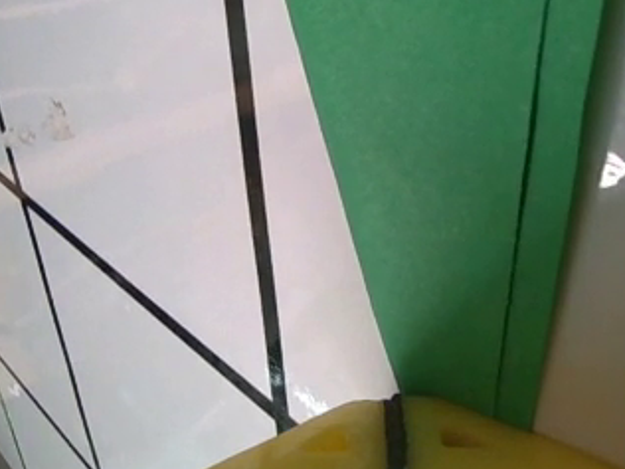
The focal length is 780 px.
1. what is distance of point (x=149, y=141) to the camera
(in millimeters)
Close to 124 millimeters.
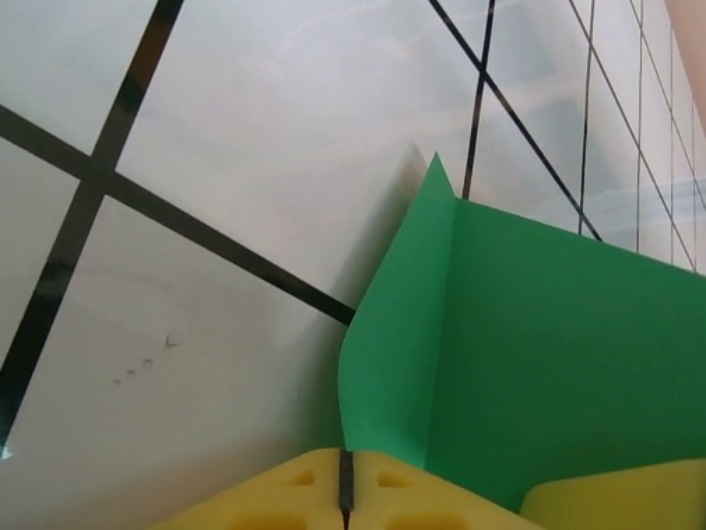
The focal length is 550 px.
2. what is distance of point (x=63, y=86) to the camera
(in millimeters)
Close to 77 millimeters.
